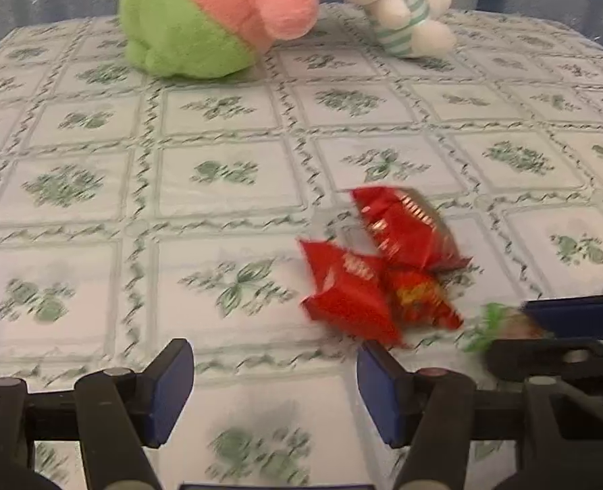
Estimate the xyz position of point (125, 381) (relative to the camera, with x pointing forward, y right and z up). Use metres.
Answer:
(0.100, -0.037, -0.029)

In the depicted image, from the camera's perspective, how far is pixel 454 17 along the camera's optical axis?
1.978 ft

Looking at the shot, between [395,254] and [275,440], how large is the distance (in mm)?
101

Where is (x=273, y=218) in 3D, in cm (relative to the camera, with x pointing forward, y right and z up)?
(28.1, -1.6, 1.5)

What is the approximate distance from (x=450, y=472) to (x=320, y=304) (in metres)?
0.144

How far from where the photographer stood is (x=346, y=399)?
0.667 feet

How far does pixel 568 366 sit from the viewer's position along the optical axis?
154mm

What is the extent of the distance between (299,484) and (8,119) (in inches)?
13.86

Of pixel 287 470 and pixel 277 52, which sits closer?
pixel 287 470

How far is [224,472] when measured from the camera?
0.176 meters

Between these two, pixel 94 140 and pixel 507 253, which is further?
pixel 94 140

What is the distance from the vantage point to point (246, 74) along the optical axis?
16.39 inches

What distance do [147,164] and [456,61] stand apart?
33.6 cm

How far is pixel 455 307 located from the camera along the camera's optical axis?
0.793 ft

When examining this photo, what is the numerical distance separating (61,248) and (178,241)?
2.57 inches

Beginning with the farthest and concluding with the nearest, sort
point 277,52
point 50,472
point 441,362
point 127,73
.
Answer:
point 277,52, point 127,73, point 441,362, point 50,472

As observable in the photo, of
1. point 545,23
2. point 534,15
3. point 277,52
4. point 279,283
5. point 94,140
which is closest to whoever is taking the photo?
point 279,283

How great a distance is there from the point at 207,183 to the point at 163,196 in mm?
28

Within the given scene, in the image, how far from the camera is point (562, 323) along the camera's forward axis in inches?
7.36

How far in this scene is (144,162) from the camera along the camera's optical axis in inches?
12.33

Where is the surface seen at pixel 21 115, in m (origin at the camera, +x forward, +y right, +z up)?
(0.355, -0.226, 0.105)

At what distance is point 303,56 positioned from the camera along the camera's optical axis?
17.75 inches

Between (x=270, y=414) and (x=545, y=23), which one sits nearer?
(x=270, y=414)
